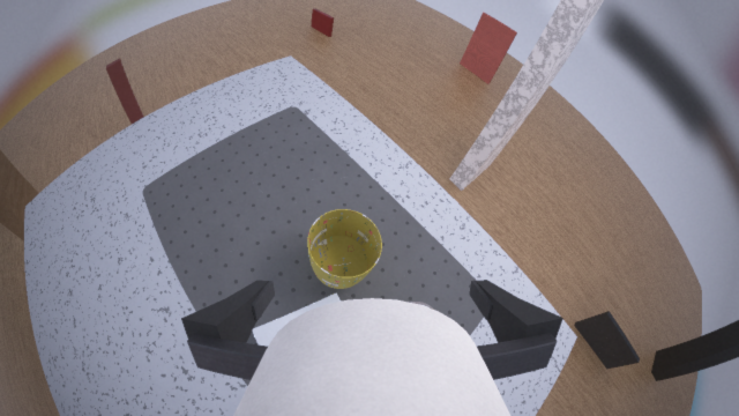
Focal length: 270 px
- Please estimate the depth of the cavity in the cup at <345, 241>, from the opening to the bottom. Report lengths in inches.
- 2.8in
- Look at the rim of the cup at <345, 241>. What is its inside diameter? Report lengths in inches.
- 3.6in
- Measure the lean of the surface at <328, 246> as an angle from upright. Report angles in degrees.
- 89 degrees
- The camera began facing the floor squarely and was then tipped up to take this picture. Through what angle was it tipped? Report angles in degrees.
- 33 degrees
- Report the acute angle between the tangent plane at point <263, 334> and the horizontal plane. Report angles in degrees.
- 0 degrees
